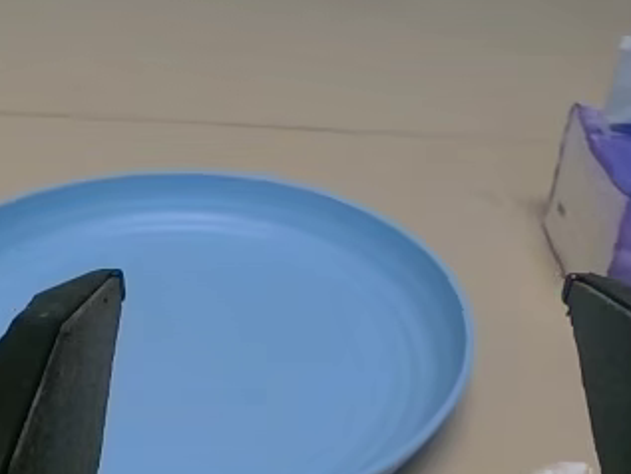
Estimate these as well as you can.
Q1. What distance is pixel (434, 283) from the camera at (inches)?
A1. 10.9

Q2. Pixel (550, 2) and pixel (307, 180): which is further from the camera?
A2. pixel (550, 2)

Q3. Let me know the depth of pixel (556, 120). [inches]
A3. 19.7

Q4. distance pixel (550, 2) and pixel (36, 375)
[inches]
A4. 33.3

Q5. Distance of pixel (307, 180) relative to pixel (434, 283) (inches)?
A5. 5.4

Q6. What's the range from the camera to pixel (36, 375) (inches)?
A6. 3.4

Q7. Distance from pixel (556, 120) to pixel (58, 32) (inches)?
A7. 16.0

